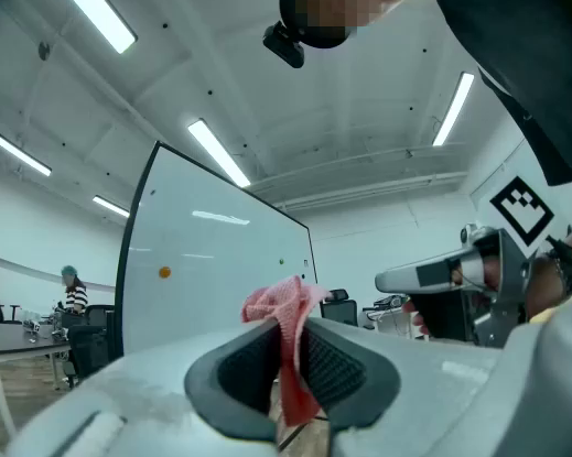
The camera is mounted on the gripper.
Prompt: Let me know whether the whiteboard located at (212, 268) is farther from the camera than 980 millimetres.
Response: No.

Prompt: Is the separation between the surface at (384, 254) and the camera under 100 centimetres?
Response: No.

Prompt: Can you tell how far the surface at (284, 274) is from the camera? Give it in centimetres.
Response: 102.5 centimetres.

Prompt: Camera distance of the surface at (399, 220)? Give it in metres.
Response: 3.193 metres.

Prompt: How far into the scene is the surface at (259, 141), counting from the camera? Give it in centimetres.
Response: 244.8 centimetres.

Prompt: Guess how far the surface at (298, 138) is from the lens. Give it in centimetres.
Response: 250.7 centimetres.

